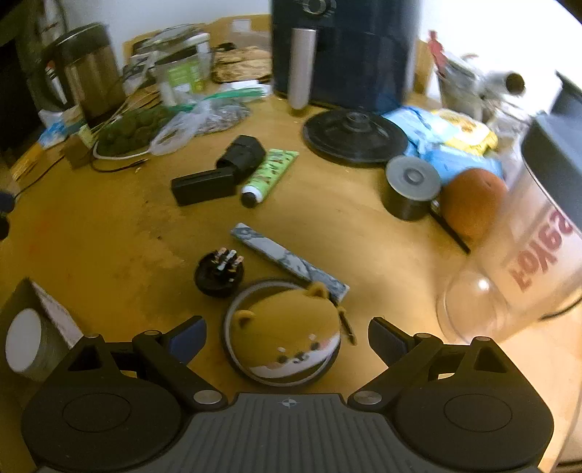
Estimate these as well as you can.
Q1. How far is the black charger at (218, 178) from where the picture was taken?
A1. 24.1cm.

Q2. Between the wooden table at (109, 237) and the surface at (144, 119), what's closest to the camera?
A2. The wooden table at (109, 237).

Q3. Looking at this photo, what's the depth of the grey patterned bar at (287, 258)?
A3. 20.1cm.

Q4. The surface at (294, 31) — depth?
A4. 25.7cm.

Q5. How long would a straight line from the black charger at (218, 178) to the grey patterned bar at (287, 258) be?
A5. 10.5cm.

Q6. In this picture, how far from the camera is the surface at (202, 199)?
A6. 25.2cm.

Q7. For this image, is the camera closer to the surface at (471, 372) or not, when compared with the surface at (212, 191)?
A7. Yes.

Q8. Tell me how far into the scene the surface at (445, 213) sits, measured from the camera.
A8. 22.7cm.

